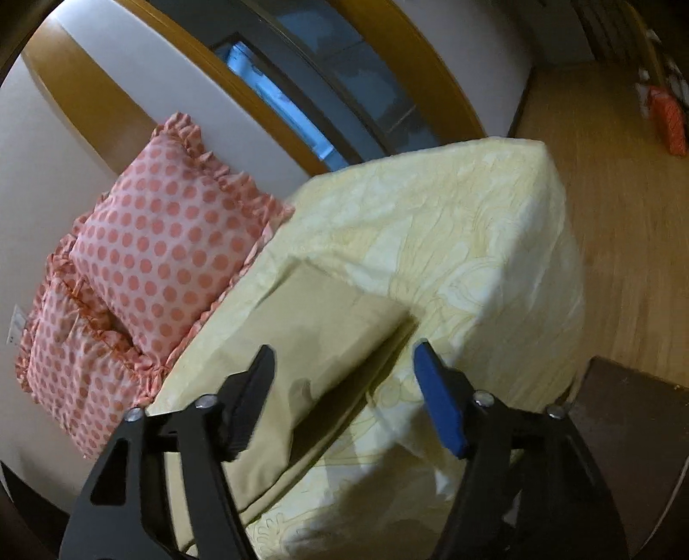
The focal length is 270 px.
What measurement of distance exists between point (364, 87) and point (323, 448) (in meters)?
1.406

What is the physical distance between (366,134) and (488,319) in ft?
4.231

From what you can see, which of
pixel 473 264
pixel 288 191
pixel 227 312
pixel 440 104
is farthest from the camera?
pixel 440 104

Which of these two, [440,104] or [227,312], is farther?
[440,104]

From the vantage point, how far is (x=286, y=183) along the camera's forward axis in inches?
26.49

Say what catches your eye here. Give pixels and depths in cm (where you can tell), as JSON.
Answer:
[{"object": "pants", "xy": [310, 345]}, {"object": "sheet", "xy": [452, 241], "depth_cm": 15.0}]

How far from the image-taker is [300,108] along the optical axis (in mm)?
948

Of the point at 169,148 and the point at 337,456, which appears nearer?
the point at 337,456

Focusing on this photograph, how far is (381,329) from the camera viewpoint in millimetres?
128

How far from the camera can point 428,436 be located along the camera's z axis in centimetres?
10.0

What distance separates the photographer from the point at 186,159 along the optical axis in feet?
1.396

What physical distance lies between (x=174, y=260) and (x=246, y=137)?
395 mm

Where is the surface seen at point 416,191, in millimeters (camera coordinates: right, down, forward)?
(61, -78, 212)

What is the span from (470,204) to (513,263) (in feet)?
0.182

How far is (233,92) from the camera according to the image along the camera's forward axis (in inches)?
20.69

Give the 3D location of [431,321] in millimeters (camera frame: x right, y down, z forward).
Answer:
(43, 19, 128)

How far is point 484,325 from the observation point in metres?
0.117

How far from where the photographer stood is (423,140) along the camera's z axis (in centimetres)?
133.3
